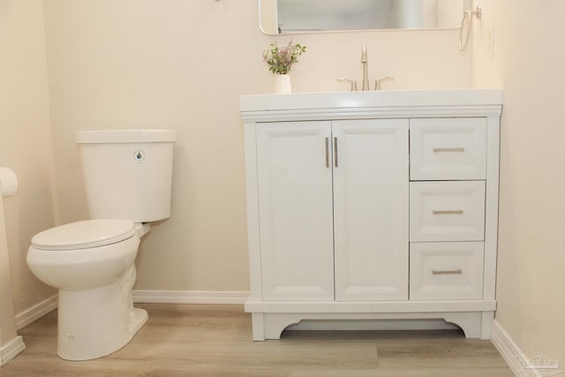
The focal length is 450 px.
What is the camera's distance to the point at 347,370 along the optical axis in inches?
59.5

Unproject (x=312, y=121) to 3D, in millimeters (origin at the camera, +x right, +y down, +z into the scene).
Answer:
(106, -241, 1635)

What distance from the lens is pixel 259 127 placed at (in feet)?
5.41

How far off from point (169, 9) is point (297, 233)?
1.22m

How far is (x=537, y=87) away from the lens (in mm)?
1328

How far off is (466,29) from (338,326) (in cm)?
138

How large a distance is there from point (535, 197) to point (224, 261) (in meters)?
1.37

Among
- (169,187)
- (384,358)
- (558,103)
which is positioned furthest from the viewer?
(169,187)

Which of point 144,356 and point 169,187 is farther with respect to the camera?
point 169,187

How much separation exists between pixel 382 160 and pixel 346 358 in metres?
0.71

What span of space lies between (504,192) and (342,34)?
0.98 m

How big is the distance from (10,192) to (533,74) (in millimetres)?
1818

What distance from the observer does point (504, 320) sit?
1.58 meters

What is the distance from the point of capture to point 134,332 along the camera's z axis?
6.07 ft

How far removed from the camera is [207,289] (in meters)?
2.22

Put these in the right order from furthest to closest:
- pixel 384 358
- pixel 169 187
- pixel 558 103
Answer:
pixel 169 187, pixel 384 358, pixel 558 103

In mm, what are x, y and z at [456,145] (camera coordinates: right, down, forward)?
(620, -154, 1618)

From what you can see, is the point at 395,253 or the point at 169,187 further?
the point at 169,187

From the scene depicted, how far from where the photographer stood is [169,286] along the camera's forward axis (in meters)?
2.24

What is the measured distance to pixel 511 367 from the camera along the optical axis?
1.47 metres

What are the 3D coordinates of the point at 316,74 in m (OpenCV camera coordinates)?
(0.16, -0.52, 2.08)

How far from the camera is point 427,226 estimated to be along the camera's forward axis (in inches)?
65.2

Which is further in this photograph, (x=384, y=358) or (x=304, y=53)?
(x=304, y=53)
